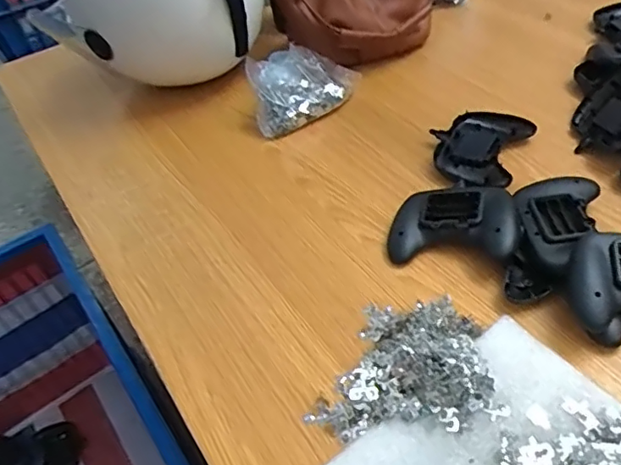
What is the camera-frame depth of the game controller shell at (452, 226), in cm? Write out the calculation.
Edge pixels: (388, 232), (519, 231)
Actual size across the line of sight ≈ 12.6 cm
Size in pixels = √((519 - 388)² + (232 - 231)²) = 131 px
Focal length ≈ 560 px
Depth = focal length × actual size / size in pixels = 560 × 12.6 / 131 = 53.9 cm
